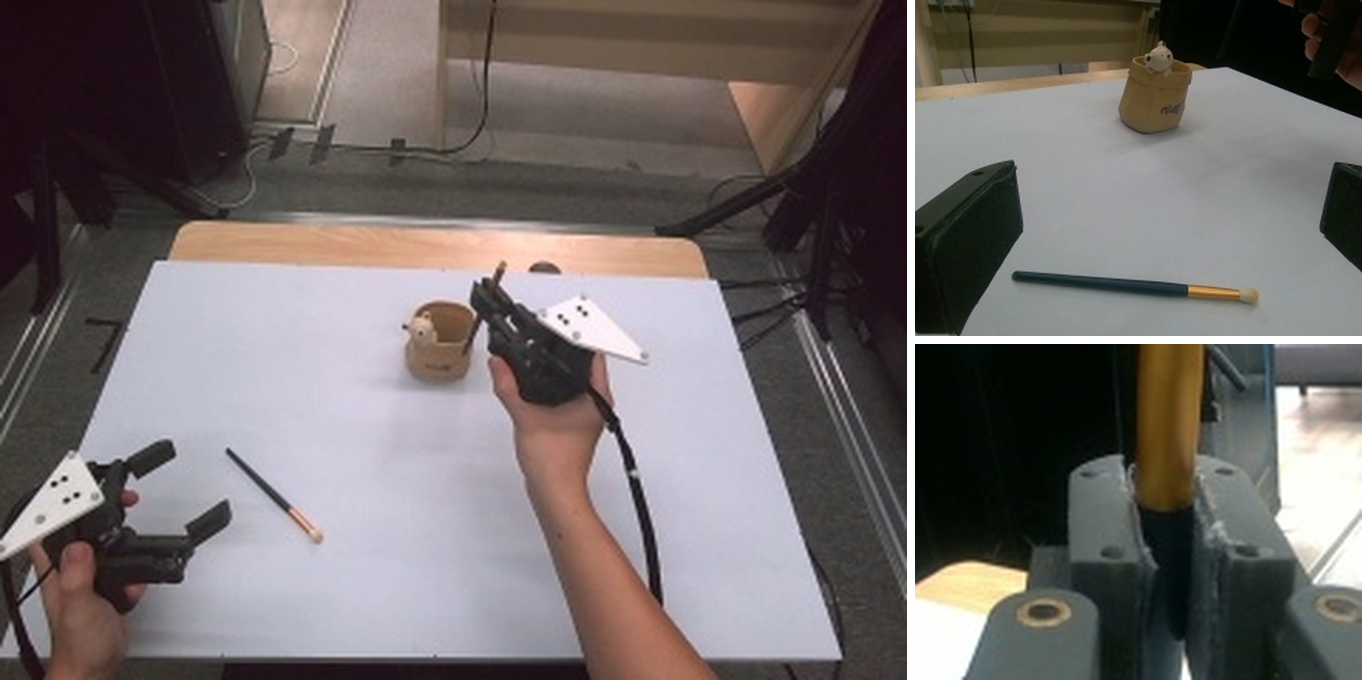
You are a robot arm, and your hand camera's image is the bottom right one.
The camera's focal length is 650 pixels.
How far into the scene is the brush seen at [1168, 354], counting from the camera?
[A] 0.09 metres
[B] 0.17 metres
[C] 0.30 metres
Answer:
[A]
Tell me the distance from the viewpoint to the point at [1069, 405].
[A] 1.41 metres
[B] 0.69 metres
[C] 0.17 metres
[D] 0.34 metres
Answer:
[A]
If you stretched a string from the point at [1081, 345] straight to the brush seen at [1168, 354], how long would it be?
[A] 1.30 metres
[B] 2.86 metres
Answer:
[A]
Can you see whether the point at [1024, 663] or the point at [1057, 423] is farther from the camera?
[A] the point at [1057, 423]
[B] the point at [1024, 663]
Answer:
[A]
How far off is the point at [1021, 396] from the point at [940, 357]?
[A] 0.71 metres
[B] 1.38 metres
[C] 0.19 metres
[D] 0.37 metres
Answer:
[C]
Is the point at [1117, 378] less than 2 metres away from where the picture was taken?
[A] Yes
[B] No
Answer:
[A]
From this vantage point, how far off is the point at [1081, 345]?
[A] 1.35 metres
[B] 0.69 metres
Answer:
[A]
